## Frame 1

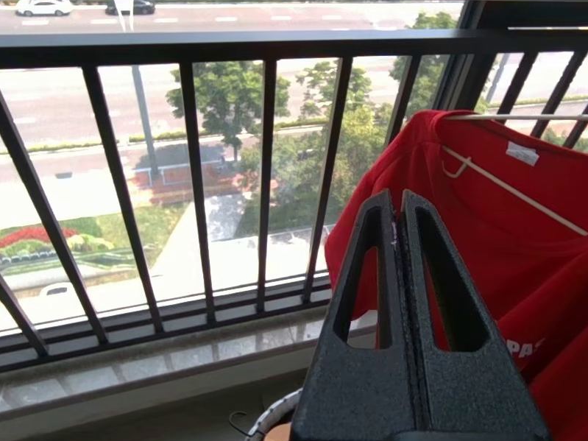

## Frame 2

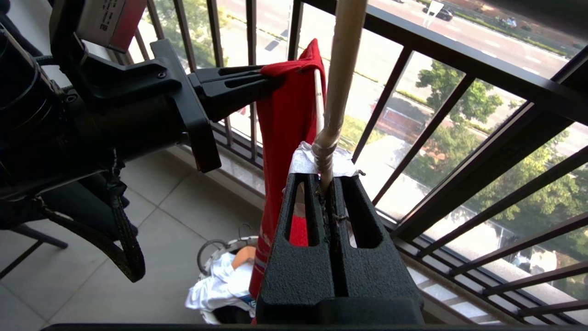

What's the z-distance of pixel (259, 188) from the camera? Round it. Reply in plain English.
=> Seen from the camera, pixel (259, 188) lies at a depth of 1.11 metres.
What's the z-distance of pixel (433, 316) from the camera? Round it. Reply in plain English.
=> The distance between the camera and pixel (433, 316) comes out to 1.16 metres.
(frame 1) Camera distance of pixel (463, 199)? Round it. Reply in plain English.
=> The distance between the lens and pixel (463, 199) is 0.40 metres.
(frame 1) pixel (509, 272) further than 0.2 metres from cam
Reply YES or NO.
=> YES
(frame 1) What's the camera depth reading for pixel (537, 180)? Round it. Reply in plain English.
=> The depth at pixel (537, 180) is 0.37 metres.
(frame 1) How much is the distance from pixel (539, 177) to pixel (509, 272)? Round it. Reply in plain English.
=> The estimated distance from pixel (509, 272) to pixel (539, 177) is 0.08 metres.
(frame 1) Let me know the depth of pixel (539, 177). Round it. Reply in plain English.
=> Pixel (539, 177) lies at roughly 0.37 metres from the camera.
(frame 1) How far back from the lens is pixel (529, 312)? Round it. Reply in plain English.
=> The estimated depth of pixel (529, 312) from the camera is 0.39 metres.
